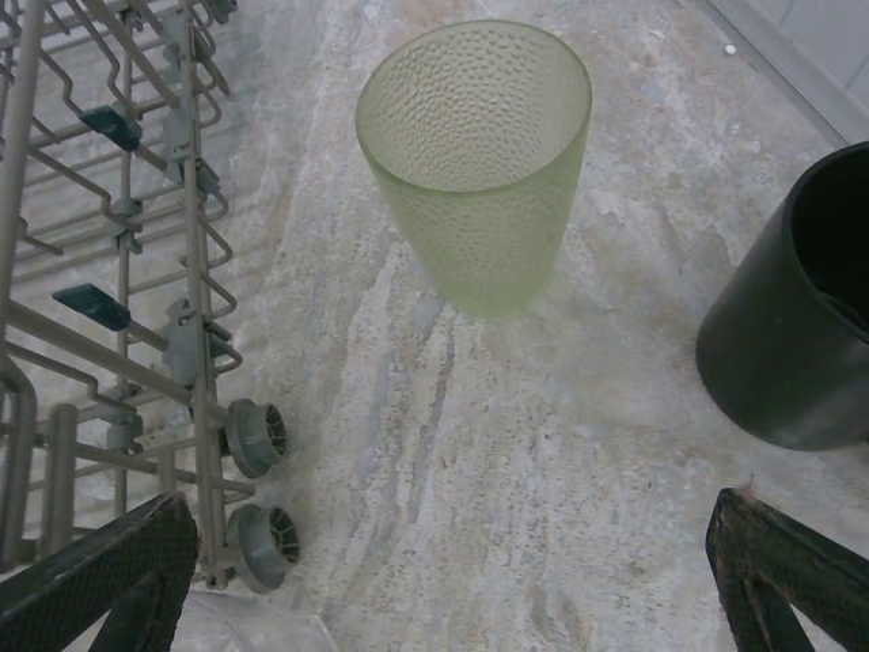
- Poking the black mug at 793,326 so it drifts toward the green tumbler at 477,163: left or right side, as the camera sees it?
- Right.
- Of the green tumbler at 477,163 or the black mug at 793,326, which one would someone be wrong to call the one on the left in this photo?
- The black mug.
